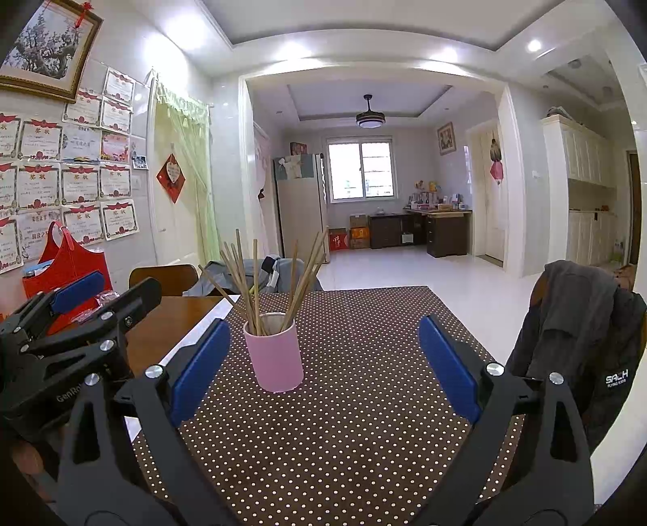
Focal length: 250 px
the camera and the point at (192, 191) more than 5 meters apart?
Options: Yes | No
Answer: No
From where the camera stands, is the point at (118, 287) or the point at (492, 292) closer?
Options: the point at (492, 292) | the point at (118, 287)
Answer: the point at (118, 287)
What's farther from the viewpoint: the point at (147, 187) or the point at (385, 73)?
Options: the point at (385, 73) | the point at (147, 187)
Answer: the point at (385, 73)
